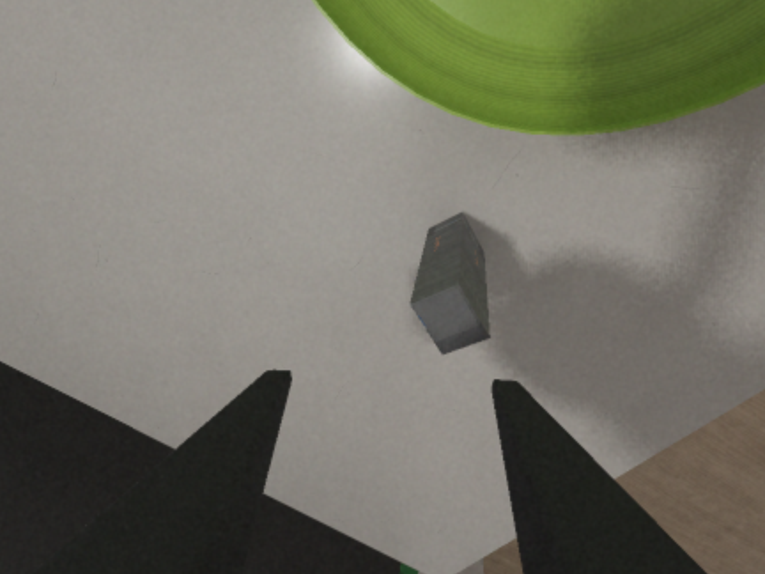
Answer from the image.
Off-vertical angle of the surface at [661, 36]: 70 degrees
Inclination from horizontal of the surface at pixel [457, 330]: 0 degrees
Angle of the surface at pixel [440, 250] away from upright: 0 degrees
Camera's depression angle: 58 degrees
